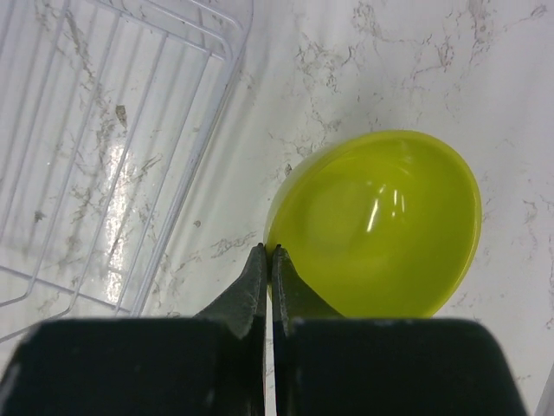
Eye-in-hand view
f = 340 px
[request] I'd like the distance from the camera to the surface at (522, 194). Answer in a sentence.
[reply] Relative to the camera, the surface at (522, 194) sits at a depth of 27.6 centimeters.
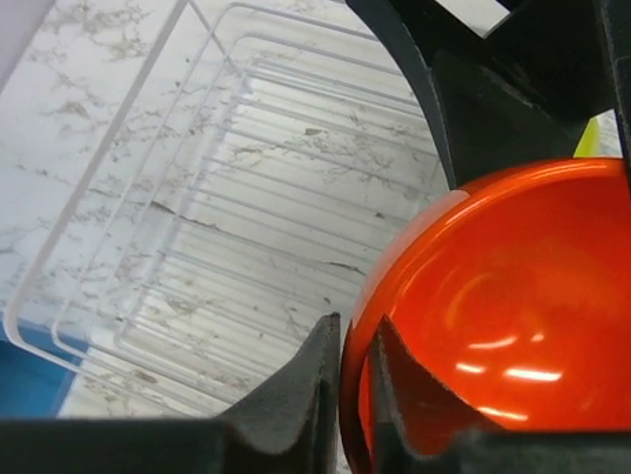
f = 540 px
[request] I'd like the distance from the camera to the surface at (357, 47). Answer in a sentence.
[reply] Relative to the camera, the surface at (357, 47) sits at a depth of 51.2 centimeters.
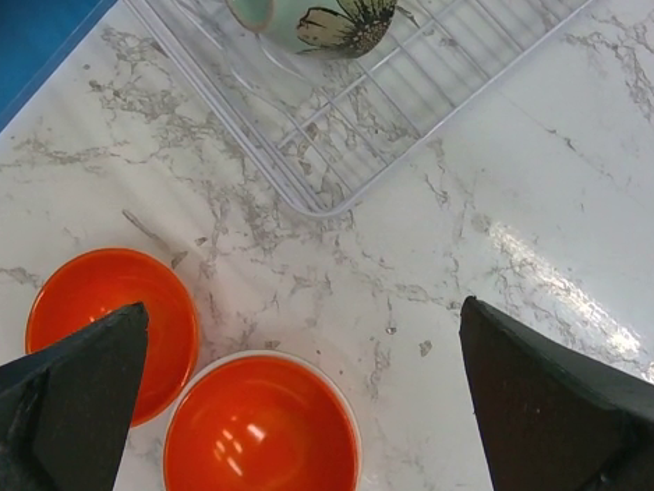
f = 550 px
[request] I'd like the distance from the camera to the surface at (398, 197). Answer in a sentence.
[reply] Relative to the camera, the surface at (398, 197) sits at a depth of 38.4 centimeters.
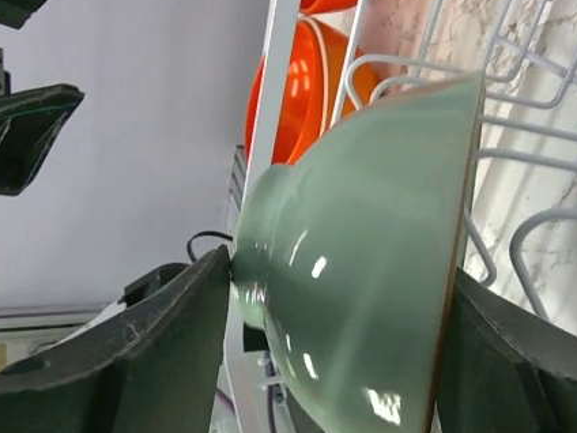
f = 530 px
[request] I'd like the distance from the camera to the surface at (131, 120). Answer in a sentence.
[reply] Relative to the camera, the surface at (131, 120) sits at a depth of 72.9 centimeters.
